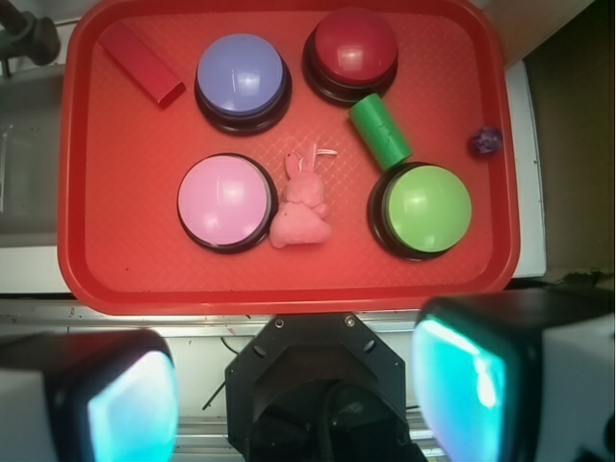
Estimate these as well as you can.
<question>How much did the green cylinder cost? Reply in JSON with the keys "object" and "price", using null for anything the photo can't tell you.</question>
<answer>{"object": "green cylinder", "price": null}</answer>
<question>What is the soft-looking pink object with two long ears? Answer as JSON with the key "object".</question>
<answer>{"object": "toy rabbit"}</answer>
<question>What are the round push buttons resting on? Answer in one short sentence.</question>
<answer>They are resting on a red tray with rounded corners.</answer>
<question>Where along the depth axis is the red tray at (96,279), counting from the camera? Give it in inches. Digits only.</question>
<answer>10.7</answer>
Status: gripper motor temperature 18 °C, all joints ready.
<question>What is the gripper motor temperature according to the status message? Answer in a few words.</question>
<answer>18 °C</answer>
